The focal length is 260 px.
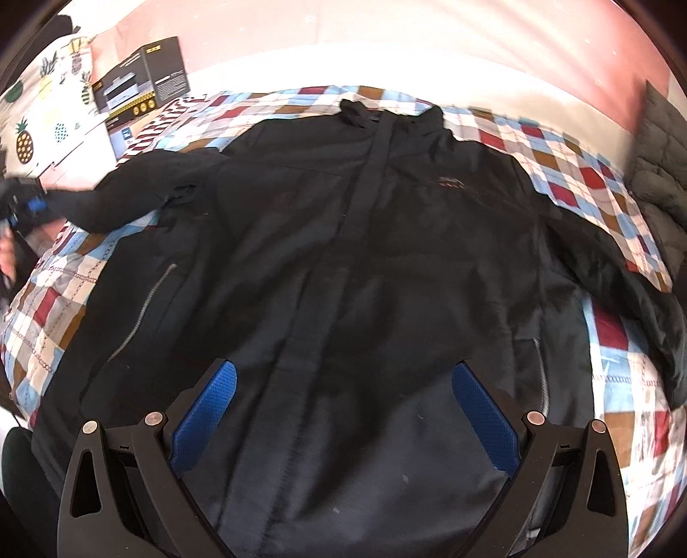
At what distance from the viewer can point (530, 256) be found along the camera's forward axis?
0.700 ft

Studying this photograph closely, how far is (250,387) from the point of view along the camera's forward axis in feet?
0.463

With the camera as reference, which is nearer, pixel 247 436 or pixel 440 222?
pixel 247 436

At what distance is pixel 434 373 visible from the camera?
0.148m

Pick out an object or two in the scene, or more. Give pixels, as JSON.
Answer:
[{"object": "box", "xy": [142, 72]}, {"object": "quilt", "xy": [579, 171]}]

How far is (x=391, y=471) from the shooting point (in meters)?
0.118

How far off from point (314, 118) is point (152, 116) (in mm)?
641

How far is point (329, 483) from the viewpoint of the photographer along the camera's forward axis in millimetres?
114

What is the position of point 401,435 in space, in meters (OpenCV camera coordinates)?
(0.033, 0.080, 0.128)

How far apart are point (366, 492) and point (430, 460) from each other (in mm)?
41

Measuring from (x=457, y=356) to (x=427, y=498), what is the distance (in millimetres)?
93

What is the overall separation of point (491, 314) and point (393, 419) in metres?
0.109

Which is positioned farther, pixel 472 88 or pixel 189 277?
pixel 472 88

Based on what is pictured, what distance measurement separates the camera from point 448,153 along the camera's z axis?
0.325m

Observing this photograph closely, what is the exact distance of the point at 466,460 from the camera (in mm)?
121

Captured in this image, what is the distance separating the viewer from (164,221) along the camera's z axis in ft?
0.847

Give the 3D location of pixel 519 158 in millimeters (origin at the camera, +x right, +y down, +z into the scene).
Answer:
(380, -279, 418)

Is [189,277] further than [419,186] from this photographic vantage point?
No
